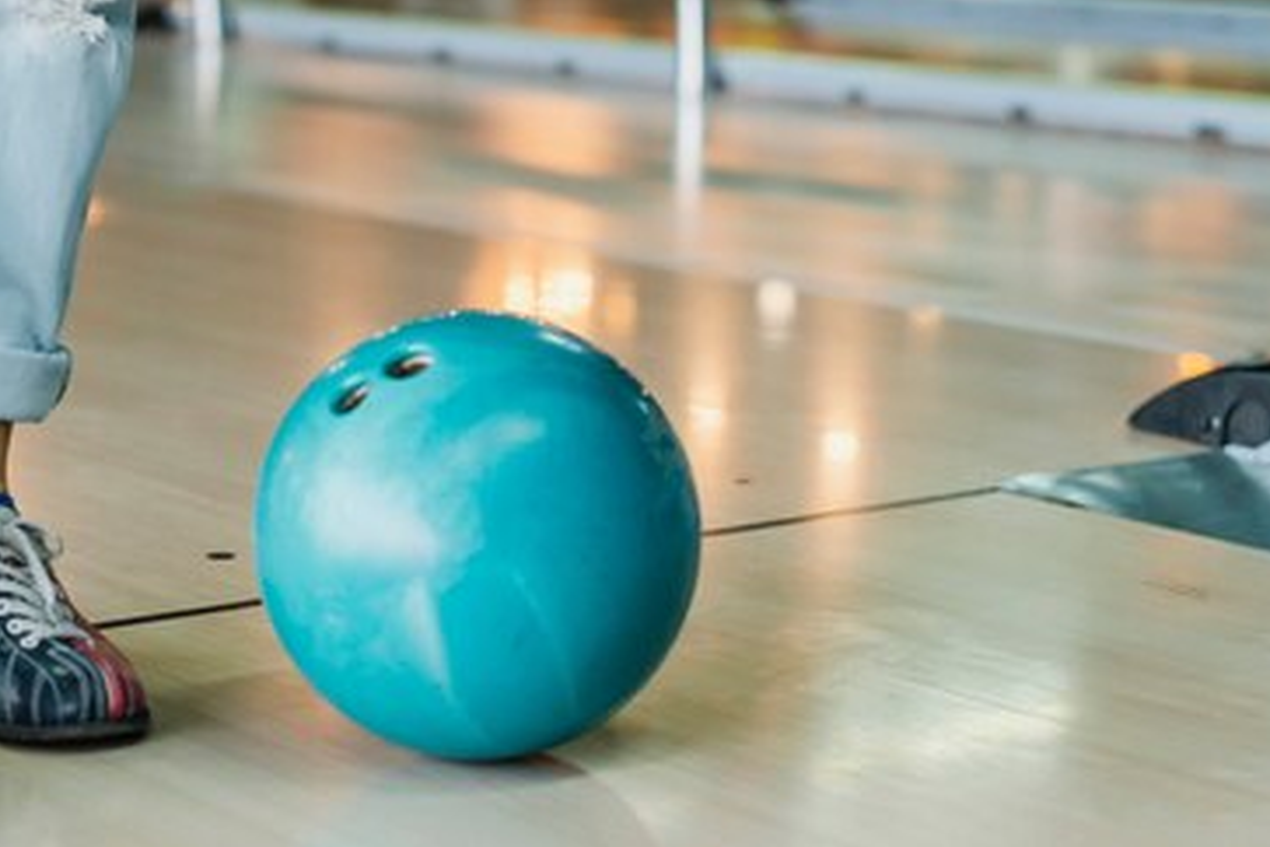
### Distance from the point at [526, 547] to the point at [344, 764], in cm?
About 17 centimetres.

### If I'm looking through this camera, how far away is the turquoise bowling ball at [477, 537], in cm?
About 223 centimetres.

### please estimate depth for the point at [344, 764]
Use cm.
About 234 centimetres.

